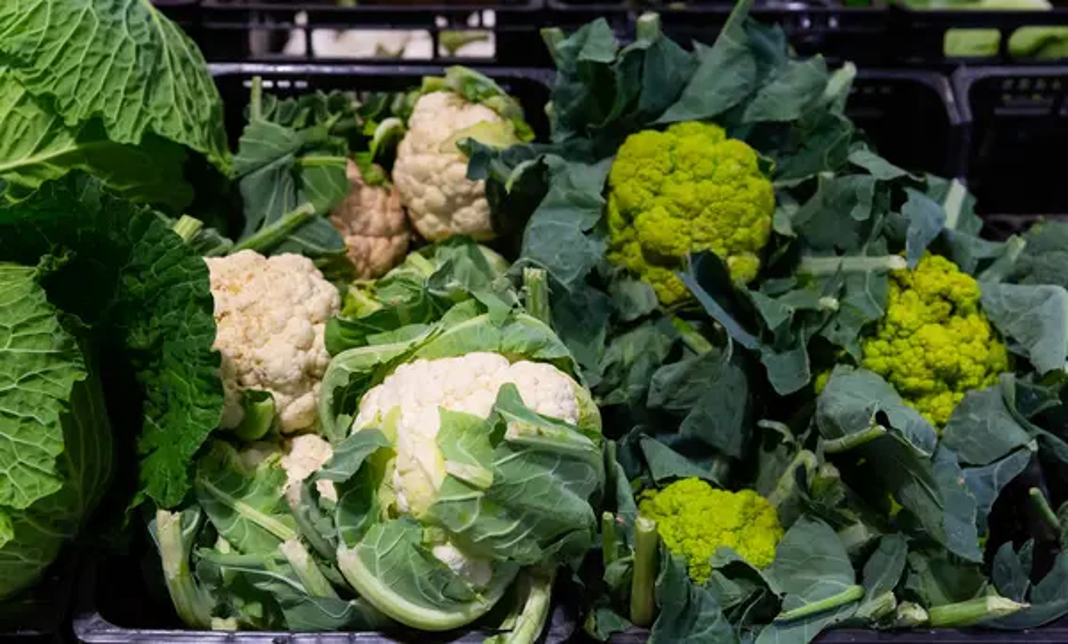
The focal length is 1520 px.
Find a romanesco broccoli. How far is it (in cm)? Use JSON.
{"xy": [687, 205], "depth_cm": 135.1}
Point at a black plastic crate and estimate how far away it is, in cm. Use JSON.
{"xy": [364, 84], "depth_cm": 156.4}
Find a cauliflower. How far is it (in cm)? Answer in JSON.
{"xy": [463, 395], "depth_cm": 114.2}
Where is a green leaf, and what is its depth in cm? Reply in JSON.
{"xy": [415, 579], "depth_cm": 109.7}
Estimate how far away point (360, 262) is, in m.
1.476
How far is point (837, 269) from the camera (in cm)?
134.9
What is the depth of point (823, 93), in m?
1.453
